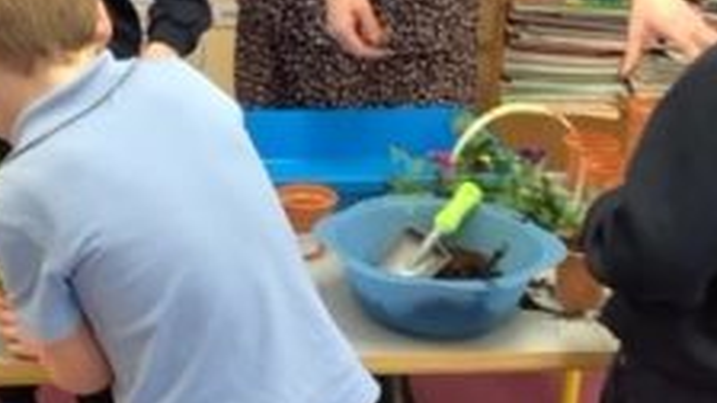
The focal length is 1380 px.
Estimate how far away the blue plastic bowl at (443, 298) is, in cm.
156.0
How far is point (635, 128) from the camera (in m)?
2.445
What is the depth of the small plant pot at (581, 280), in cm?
160.4
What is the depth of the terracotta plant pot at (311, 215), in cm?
173.4
